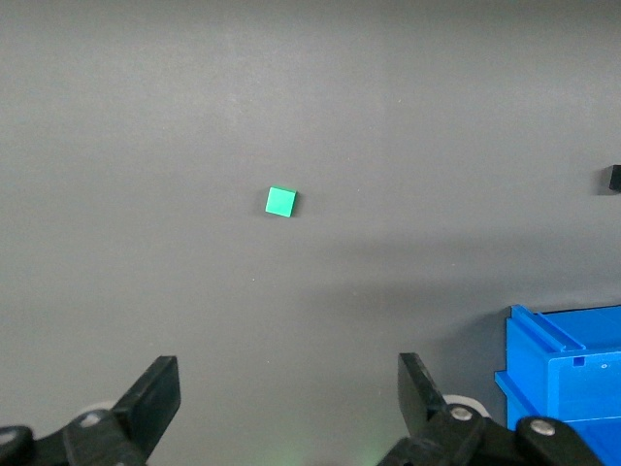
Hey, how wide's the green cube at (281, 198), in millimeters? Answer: 36 millimeters
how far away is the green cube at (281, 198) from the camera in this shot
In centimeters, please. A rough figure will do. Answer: 53 centimeters
